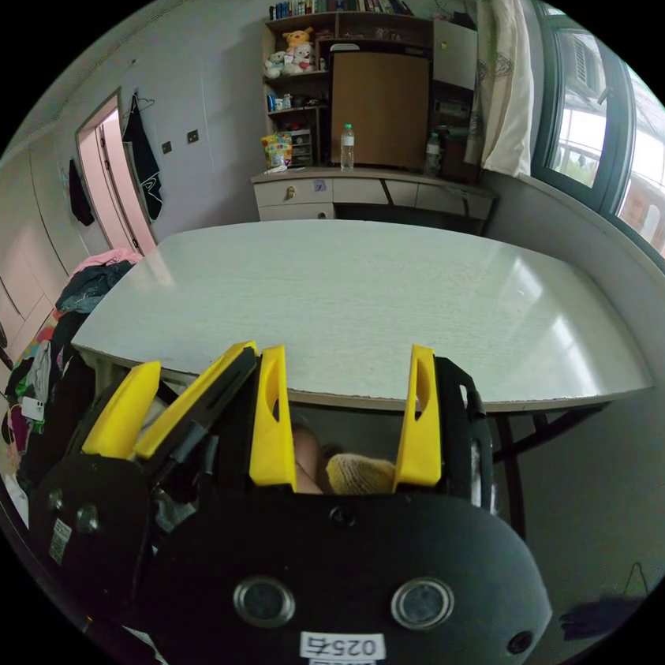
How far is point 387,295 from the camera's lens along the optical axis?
0.321 meters

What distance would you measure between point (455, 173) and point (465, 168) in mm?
71

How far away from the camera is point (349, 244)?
43.0 centimetres

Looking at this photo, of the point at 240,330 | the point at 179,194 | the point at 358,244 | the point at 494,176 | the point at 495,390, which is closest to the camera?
the point at 495,390

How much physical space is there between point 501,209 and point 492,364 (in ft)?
4.244

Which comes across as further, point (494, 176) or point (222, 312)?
point (494, 176)

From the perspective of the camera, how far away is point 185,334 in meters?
0.293

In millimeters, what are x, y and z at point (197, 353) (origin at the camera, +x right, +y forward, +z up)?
(-182, 268, -26)

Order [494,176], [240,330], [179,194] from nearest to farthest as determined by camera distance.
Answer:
[240,330]
[494,176]
[179,194]

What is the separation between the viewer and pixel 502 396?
19.9 cm

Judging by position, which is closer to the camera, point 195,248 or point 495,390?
point 495,390

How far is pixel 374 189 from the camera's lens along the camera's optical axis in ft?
3.547

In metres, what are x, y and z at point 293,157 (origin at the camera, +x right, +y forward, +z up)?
(-0.288, 1.266, 1.215)

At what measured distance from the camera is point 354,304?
1.021ft

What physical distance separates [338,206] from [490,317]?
3.908 ft

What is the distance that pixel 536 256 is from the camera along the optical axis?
429mm

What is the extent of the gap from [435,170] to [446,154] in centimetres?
13.2

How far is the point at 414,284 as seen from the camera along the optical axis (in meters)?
0.336

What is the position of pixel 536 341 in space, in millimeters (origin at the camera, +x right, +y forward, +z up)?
(302, 243, -11)

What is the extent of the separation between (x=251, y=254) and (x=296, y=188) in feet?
3.099

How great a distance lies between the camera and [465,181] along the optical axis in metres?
1.026

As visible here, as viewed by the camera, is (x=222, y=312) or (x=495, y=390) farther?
(x=222, y=312)

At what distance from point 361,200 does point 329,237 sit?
896 millimetres
